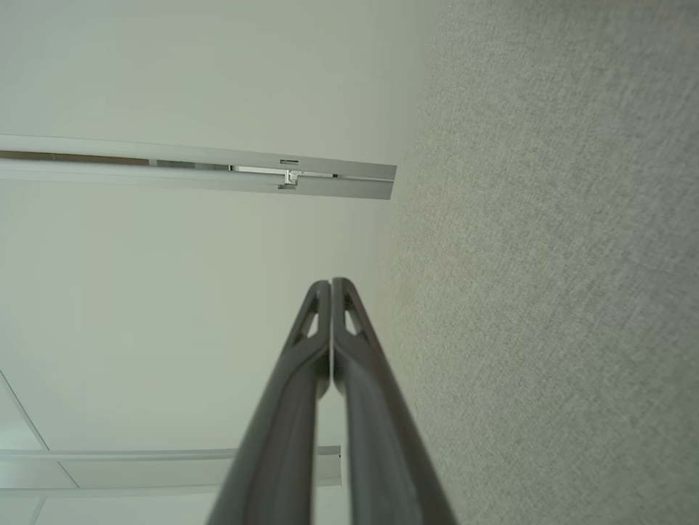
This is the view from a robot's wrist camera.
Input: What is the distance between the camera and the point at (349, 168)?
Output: 72.7 cm.
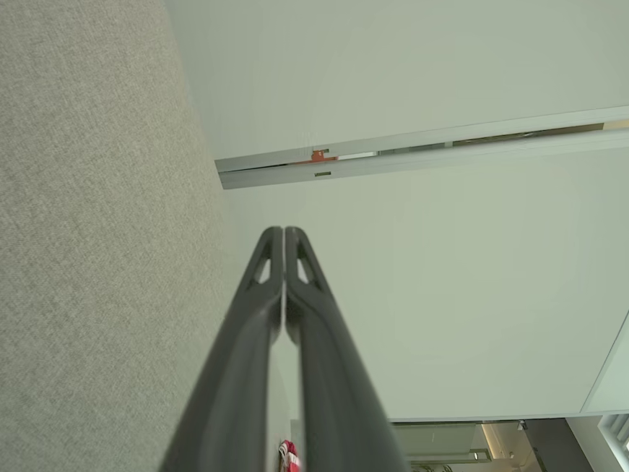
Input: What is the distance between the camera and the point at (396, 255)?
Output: 88.8 cm.
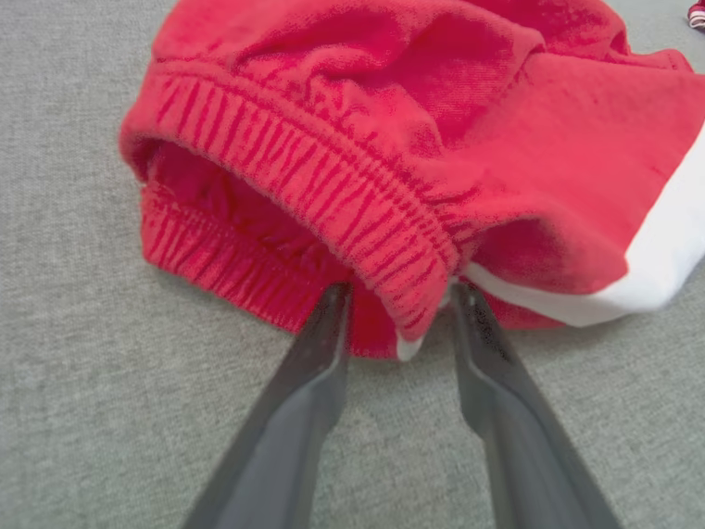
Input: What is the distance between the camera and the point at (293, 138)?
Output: 8.5 cm.
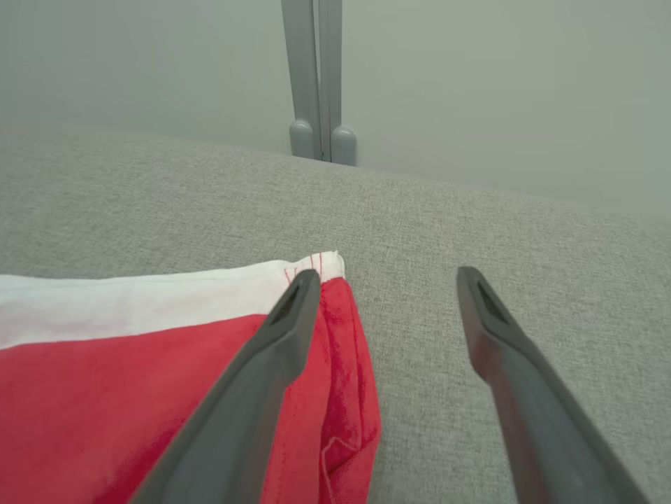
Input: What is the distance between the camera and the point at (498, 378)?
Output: 7.4 cm.
